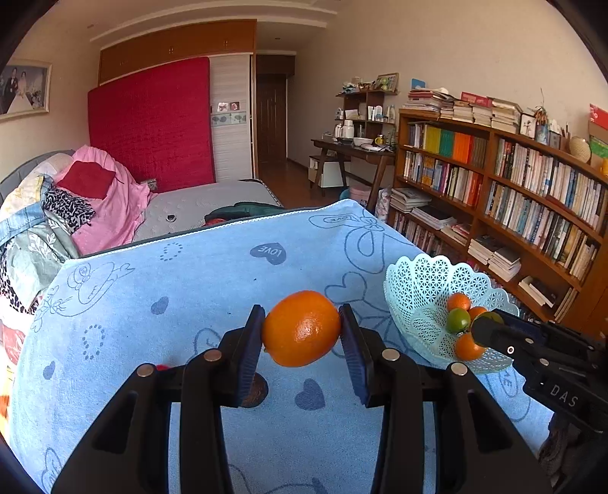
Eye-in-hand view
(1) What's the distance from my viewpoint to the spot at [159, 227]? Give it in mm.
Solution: ~1292 mm.
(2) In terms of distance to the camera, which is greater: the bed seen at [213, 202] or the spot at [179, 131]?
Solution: The spot at [179, 131].
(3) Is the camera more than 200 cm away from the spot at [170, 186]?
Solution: Yep.
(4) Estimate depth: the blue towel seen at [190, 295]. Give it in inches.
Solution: ~12.8 in.
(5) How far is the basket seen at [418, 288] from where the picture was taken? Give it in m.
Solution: ~0.316 m.
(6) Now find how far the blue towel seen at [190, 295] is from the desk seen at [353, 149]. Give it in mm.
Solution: ~1825 mm.
